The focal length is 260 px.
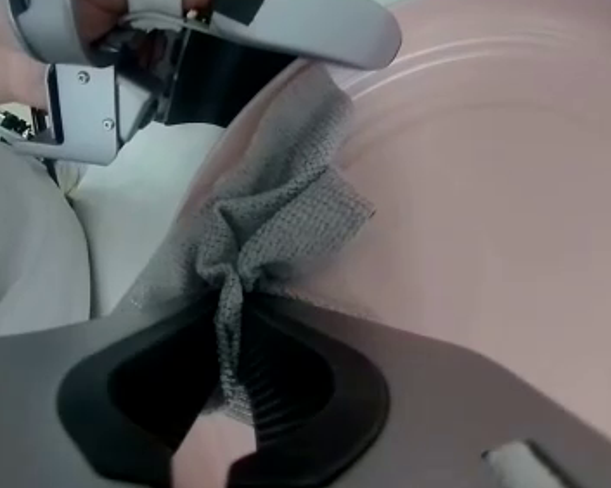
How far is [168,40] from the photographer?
0.089 metres

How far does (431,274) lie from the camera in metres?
0.100

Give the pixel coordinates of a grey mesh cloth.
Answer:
[276, 208]

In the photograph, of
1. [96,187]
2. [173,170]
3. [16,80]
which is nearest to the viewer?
[16,80]

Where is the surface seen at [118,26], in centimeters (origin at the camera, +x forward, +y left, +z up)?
(5.5, 6.4, 7.6)

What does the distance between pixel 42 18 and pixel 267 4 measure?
0.069 meters

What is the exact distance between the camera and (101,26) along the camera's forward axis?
0.164 ft

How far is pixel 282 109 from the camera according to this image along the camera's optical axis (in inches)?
4.33

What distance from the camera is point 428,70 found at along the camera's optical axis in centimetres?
9.6

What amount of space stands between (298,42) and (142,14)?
54mm

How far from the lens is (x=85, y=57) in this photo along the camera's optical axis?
0.151 feet

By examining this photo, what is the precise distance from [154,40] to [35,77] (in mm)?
59

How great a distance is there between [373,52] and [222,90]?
7.8cm

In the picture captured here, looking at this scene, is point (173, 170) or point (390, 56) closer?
point (390, 56)

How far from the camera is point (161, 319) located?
3.11 inches

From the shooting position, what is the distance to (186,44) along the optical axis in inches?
3.55

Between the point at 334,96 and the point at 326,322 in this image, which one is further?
the point at 334,96

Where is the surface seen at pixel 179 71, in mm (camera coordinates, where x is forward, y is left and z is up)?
(99, 60, 84)
